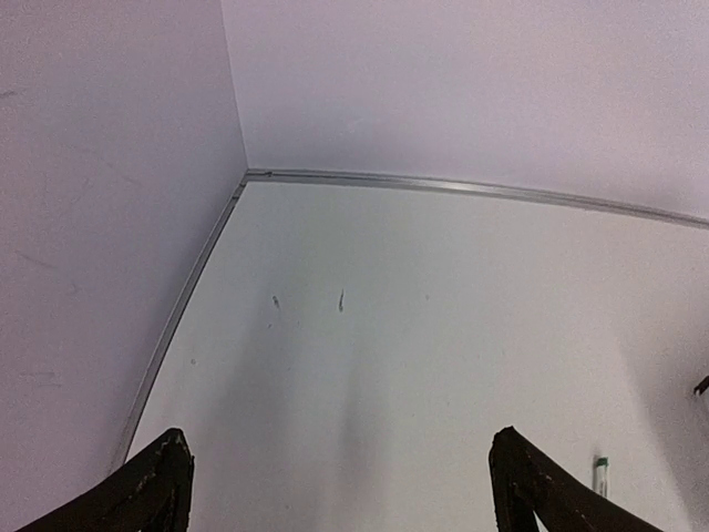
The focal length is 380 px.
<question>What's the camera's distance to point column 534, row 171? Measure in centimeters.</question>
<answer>approx. 48.8 centimeters</answer>
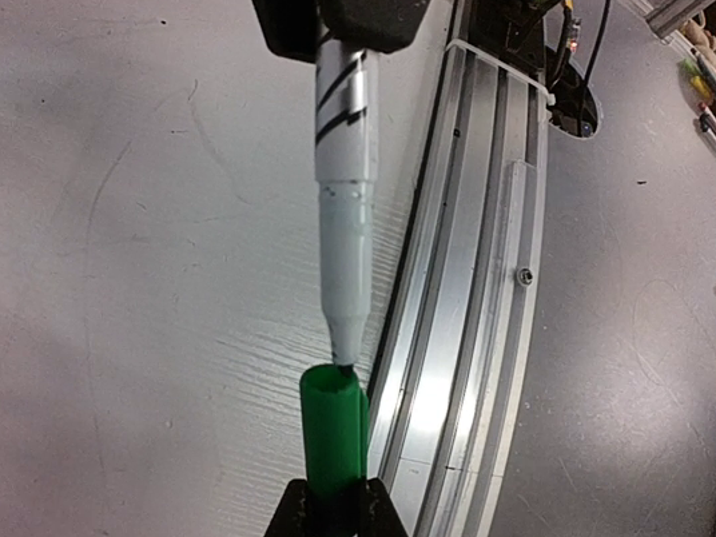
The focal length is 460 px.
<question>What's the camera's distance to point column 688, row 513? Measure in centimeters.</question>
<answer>approx. 29.6 centimeters</answer>
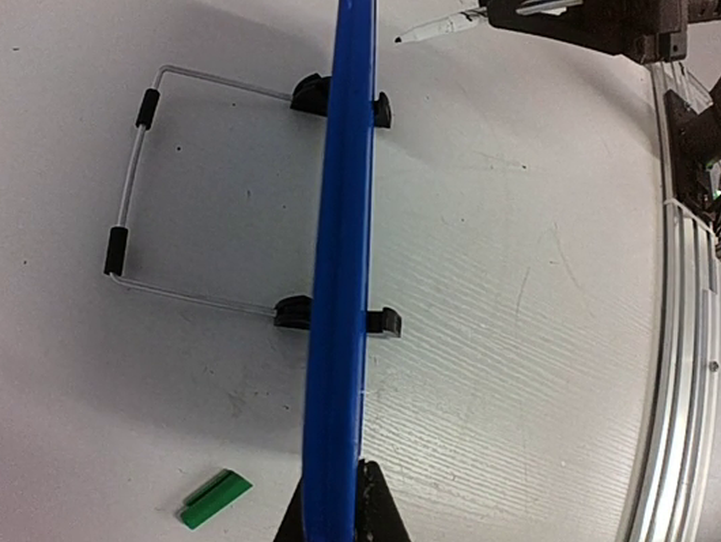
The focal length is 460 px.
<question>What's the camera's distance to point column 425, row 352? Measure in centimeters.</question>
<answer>approx. 29.1 centimeters</answer>
